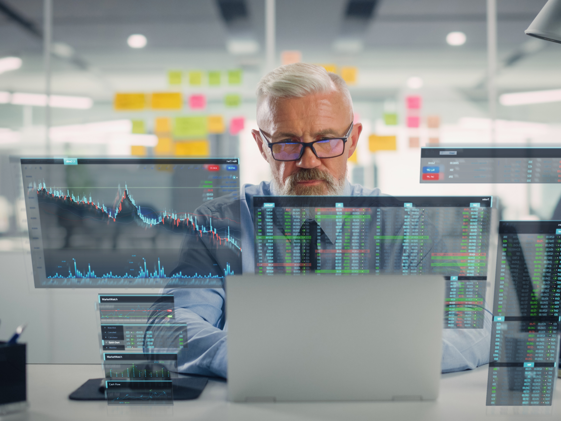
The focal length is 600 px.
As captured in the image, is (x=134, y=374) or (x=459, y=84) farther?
(x=459, y=84)

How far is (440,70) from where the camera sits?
3.56 m

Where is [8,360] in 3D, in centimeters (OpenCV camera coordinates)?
(-47, 26, 106)

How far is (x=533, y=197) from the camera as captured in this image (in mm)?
3345

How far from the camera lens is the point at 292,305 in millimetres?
1031

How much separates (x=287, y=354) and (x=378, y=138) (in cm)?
266

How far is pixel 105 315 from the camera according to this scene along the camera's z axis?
1.15 meters

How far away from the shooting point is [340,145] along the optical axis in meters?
1.62

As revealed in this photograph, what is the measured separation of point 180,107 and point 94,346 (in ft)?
4.79

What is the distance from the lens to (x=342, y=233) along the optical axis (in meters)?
1.10

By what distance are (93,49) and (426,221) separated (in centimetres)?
310

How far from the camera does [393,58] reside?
3.62m

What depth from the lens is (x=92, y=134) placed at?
11.9 ft

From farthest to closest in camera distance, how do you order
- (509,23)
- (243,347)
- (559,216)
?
(509,23) → (559,216) → (243,347)

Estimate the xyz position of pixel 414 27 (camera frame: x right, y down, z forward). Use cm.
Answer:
(85, -115, 369)

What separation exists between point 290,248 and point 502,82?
285cm

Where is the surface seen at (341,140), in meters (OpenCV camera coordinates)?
(0.17, -0.19, 1.61)

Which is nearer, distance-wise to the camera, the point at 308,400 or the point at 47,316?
the point at 308,400

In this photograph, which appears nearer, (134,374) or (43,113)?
(134,374)

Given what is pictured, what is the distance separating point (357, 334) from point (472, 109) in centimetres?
279

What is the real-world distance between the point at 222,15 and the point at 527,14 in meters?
1.85

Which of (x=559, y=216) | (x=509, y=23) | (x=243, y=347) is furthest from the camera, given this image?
(x=509, y=23)

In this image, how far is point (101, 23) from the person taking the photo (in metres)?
3.69
